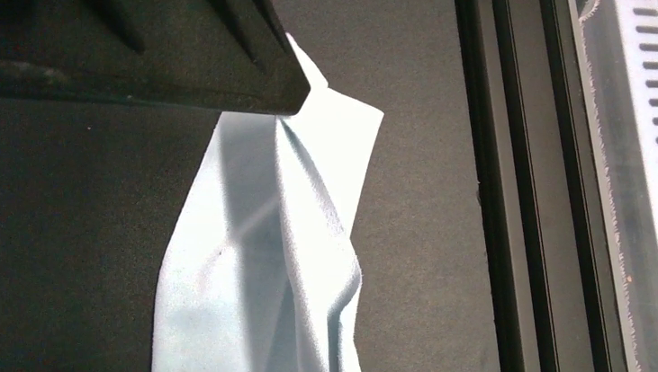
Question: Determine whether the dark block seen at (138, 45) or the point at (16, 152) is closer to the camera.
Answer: dark block seen at (138, 45)

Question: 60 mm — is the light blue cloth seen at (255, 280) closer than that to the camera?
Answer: No.

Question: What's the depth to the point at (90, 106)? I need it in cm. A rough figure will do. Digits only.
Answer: 16

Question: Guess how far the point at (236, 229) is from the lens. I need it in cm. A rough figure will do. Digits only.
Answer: 16

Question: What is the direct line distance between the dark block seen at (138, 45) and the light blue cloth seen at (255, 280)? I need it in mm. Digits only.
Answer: 102

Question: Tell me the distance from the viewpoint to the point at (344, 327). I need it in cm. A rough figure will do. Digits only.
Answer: 11

